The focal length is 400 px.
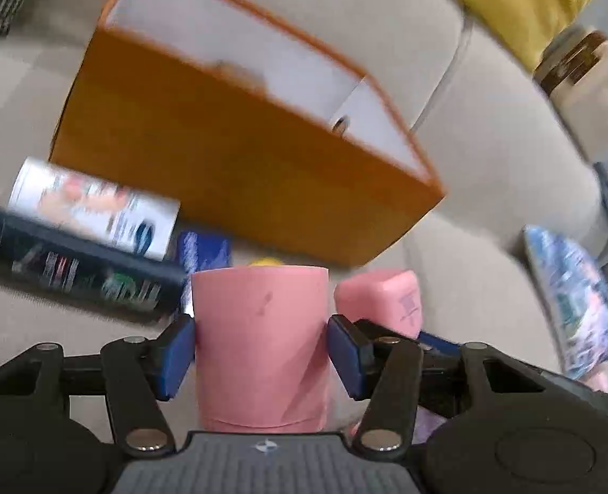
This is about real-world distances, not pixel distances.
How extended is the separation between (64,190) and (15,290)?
0.213 feet

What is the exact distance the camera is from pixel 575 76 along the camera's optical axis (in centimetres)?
56.3

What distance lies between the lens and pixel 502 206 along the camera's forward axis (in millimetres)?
654

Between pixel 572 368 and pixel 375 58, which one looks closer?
pixel 375 58

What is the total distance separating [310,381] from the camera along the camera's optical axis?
131 millimetres

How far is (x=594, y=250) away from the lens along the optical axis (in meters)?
0.855

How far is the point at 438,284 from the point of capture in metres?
0.484

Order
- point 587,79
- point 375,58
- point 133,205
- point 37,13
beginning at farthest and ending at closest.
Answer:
point 587,79 > point 375,58 > point 37,13 > point 133,205

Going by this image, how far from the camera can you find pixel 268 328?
123mm

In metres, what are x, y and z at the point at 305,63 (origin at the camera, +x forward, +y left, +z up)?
(0.403, -0.004, 0.199)

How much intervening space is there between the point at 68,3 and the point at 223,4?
0.161 m

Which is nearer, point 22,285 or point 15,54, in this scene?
point 22,285

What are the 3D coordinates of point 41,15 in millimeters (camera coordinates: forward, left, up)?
(285, 258, 232)

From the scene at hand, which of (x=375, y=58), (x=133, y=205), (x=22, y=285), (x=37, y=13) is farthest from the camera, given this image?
(x=375, y=58)

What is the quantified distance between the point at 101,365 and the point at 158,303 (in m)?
0.141

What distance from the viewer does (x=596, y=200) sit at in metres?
0.733

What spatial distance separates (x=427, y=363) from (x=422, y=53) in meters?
0.463

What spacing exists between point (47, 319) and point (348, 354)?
17.1 centimetres

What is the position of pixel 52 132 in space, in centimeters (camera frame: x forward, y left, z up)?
(23.8, 18.0, 8.1)

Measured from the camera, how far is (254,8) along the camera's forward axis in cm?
34.1

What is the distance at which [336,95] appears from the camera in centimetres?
44.4

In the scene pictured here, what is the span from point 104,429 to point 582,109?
2.756 ft

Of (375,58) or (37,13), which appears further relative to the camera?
(375,58)
